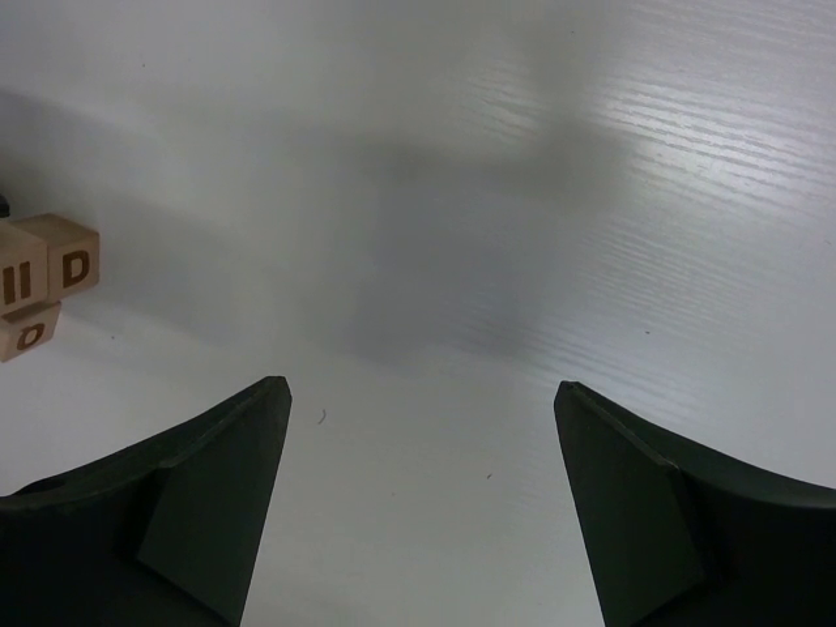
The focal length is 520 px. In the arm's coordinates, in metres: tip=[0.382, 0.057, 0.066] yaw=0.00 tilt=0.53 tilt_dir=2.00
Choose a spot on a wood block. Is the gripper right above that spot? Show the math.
Wood block: pixel (24, 273)
Where the gripper would land: (463, 301)
Gap right in the picture ≈ -0.188 m
Gap up in the picture ≈ 0.013 m
Picture right, in the arm's axes = (cos(yaw), sin(yaw)) = (cos(0.00), sin(0.00)) = (1.000, 0.000)
Picture up, in the arm's axes = (-sin(yaw), cos(yaw)) = (0.000, 1.000)
Move = gap right × picture right + gap up × picture up = -0.188 × (1.000, 0.000) + 0.013 × (0.000, 1.000) = (-0.188, 0.013) m
Target = tip + move = (0.382, 0.057) + (-0.188, 0.013) = (0.194, 0.070) m
Length of the move = √((-0.188)² + 0.013²) = 0.188 m
Lined up (within 0.02 m)? 0.188 ≥ 0.02, so no
